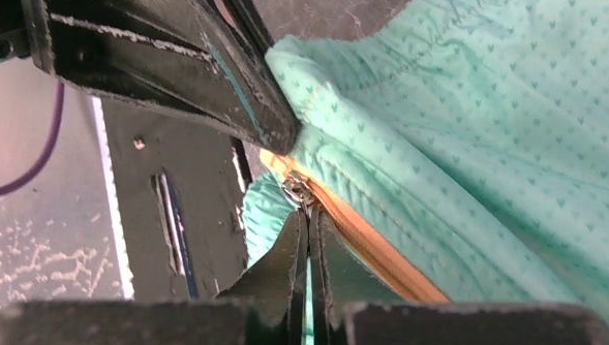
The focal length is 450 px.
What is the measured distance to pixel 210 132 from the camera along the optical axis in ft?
0.977

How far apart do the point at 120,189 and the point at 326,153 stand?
24.7cm

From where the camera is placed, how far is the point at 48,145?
13.67 inches

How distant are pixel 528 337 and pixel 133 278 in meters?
0.325

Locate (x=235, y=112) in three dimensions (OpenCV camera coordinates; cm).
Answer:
(-2.2, -1.9, 14.1)

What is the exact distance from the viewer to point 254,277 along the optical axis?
0.091 meters

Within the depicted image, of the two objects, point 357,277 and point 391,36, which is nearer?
point 357,277

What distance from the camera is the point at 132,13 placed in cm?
13.6

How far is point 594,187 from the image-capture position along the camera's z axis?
150 mm

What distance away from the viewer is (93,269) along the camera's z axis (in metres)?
0.346

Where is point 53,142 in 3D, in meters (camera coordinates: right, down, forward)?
(-0.195, -0.024, 0.351)

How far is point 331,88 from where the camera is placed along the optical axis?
0.442 feet

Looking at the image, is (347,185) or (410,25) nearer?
(347,185)

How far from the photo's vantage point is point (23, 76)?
0.432 m

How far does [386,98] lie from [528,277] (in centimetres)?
7.9

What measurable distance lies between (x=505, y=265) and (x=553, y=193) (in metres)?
0.033

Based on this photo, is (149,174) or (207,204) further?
(149,174)

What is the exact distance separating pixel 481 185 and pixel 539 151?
0.096ft

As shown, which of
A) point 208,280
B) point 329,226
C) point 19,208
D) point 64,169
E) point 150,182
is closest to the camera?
point 329,226

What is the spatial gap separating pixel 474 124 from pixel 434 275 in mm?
62

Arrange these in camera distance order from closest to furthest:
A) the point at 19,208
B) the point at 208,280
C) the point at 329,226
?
the point at 329,226, the point at 208,280, the point at 19,208

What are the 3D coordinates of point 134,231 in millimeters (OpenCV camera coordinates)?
(-122, 43, 325)

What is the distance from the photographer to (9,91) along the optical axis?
0.443 metres
